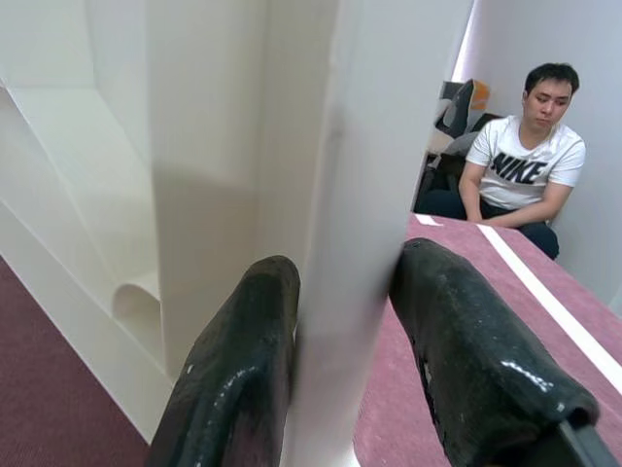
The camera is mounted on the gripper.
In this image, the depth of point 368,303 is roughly 0.09 m.
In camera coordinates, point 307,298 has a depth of 0.08 m.
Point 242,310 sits 0.07 m from the camera.
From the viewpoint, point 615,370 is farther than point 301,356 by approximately 0.25 m.
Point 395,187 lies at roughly 0.08 m from the camera.
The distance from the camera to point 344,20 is 0.06 m.
